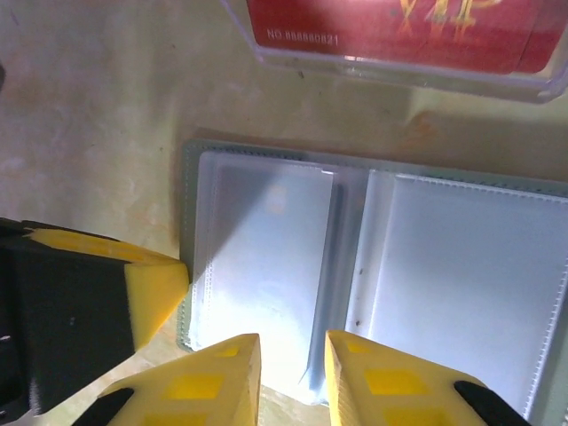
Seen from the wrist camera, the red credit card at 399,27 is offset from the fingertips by 31 millimeters to the right.
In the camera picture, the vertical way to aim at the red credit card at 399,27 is up.
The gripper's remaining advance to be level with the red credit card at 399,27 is 45 millimeters.
